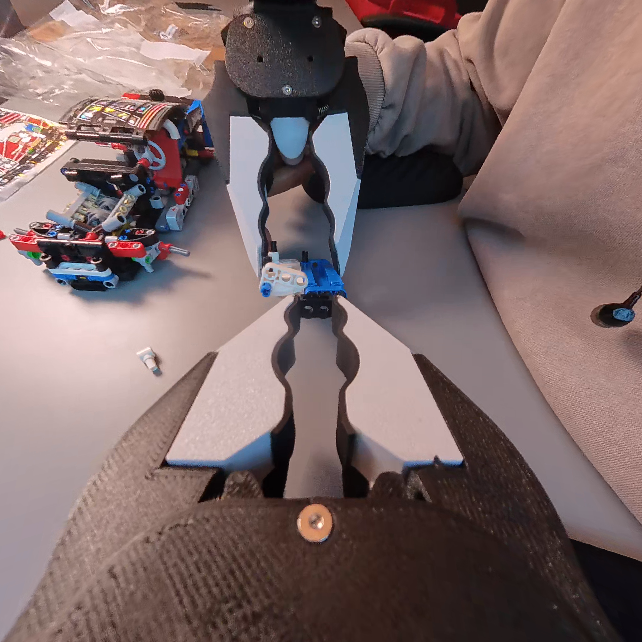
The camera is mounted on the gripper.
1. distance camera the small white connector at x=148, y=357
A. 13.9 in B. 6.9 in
B
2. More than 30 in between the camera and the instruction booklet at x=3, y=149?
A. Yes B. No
B
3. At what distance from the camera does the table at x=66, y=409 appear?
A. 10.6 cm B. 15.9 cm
B
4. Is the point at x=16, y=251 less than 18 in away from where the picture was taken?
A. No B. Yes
B
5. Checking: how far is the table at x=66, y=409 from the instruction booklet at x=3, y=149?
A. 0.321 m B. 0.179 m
A
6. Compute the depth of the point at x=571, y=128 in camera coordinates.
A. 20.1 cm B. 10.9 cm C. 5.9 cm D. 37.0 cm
A
